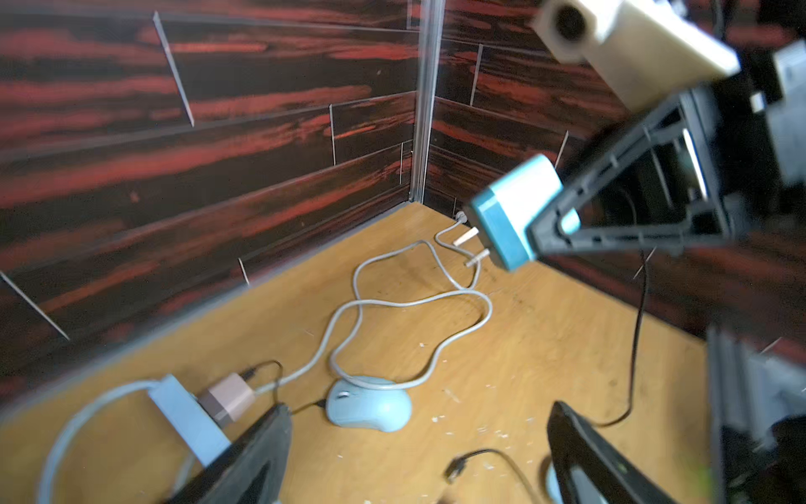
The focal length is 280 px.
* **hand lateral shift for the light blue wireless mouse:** Left: 5.5 centimeters
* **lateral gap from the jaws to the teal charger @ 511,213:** Right: 4.6 centimeters
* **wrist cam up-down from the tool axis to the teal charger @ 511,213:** Up: 4.4 centimeters
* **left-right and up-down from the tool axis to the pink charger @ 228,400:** Left: 21.8 centimeters, down: 20.5 centimeters
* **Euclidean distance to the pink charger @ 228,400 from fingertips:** 34.0 centimeters
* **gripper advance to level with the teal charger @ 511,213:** 6.6 centimeters
